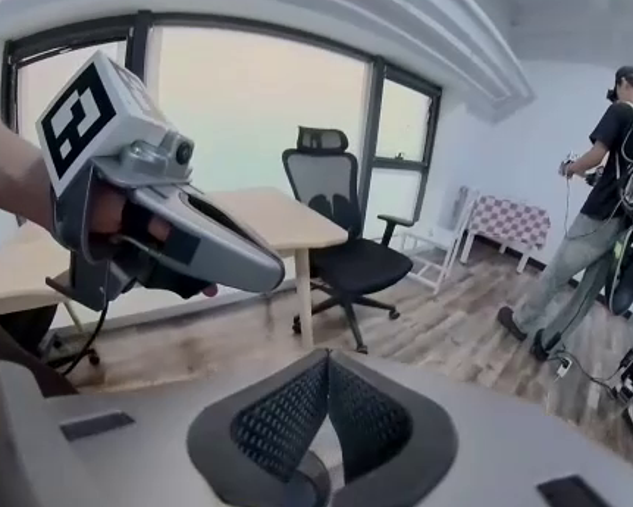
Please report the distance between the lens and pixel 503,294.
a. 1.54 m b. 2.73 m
a.
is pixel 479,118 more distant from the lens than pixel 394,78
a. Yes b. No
a.
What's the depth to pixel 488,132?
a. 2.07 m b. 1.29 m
a.
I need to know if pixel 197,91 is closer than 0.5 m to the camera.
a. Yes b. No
b.
